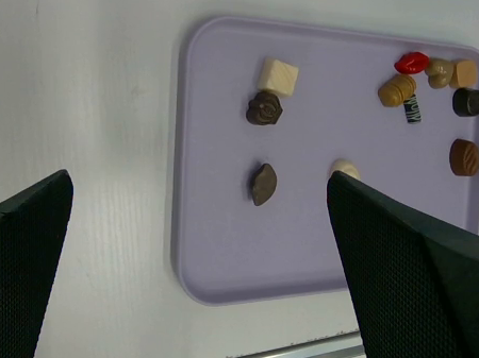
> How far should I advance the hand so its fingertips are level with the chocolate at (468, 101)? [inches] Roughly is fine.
7 inches
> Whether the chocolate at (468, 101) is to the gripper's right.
Yes
